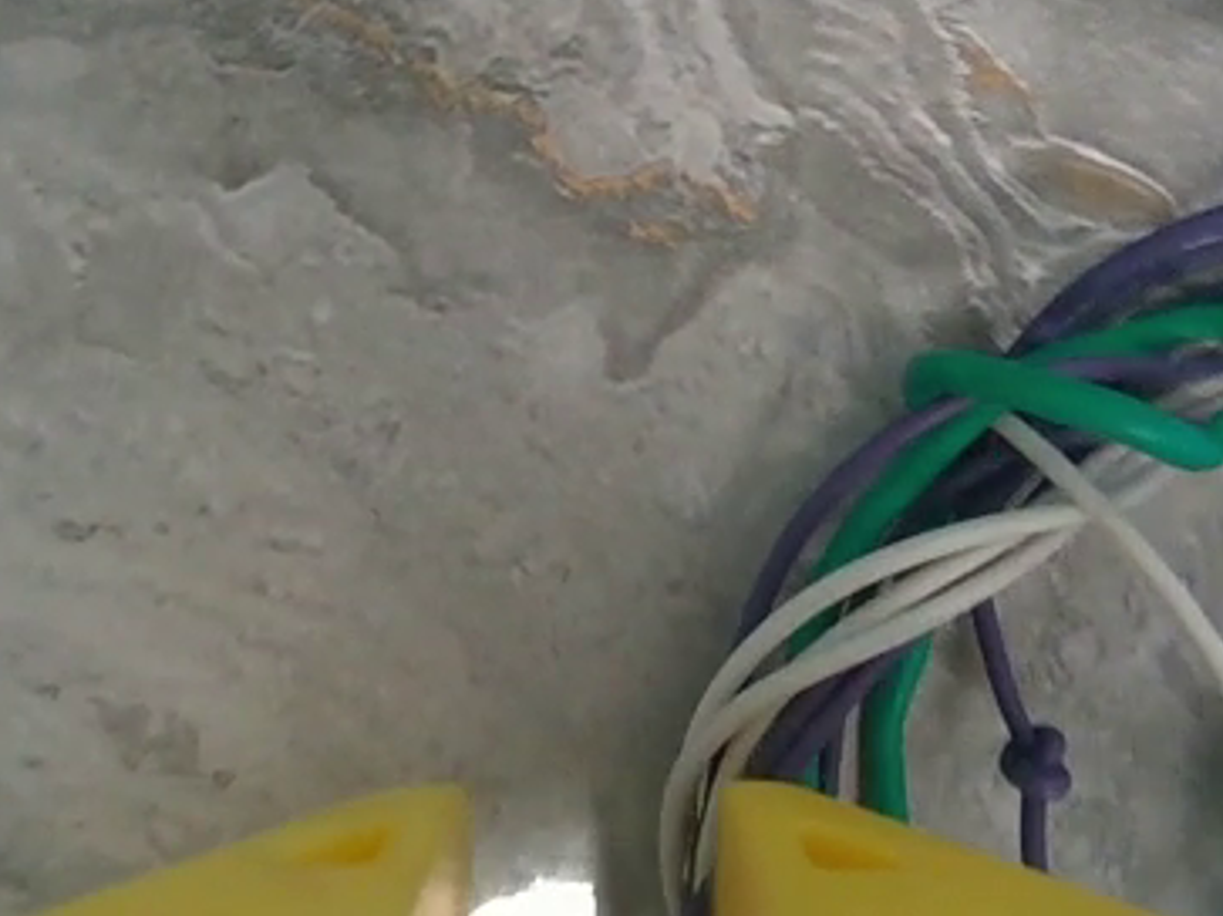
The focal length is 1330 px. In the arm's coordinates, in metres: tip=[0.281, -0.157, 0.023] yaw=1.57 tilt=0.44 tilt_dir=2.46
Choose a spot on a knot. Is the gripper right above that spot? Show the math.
Knot: pixel (1032, 759)
Where the gripper would land: (555, 799)
Offset right in the picture ≈ 0.040 m
Offset up in the picture ≈ 0.000 m
Picture right, in the arm's axes = (cos(yaw), sin(yaw)) = (cos(1.57), sin(1.57)) = (0.001, 1.000)
Picture up, in the arm's axes = (-sin(yaw), cos(yaw)) = (-1.000, 0.001)
Move = offset right × picture right + offset up × picture up = 0.040 × (0.001, 1.000) + 0.000 × (-1.000, 0.001) = (0.000, 0.040) m
Goal = tip + move = (0.281, -0.157) + (0.000, 0.040) = (0.281, -0.117) m
Distance to move = √(0.000² + 0.040²) = 0.040 m
Lined up (within 0.02 m)? 0.040 ≥ 0.02, so no
